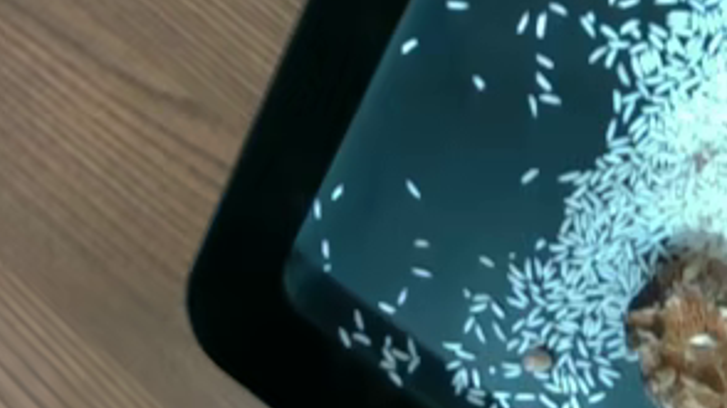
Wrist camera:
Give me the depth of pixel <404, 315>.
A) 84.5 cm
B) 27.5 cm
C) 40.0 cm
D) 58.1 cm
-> B
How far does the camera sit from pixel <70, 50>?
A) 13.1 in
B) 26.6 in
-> A
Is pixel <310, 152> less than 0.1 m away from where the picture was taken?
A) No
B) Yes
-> A
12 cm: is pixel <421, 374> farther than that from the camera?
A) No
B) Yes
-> B
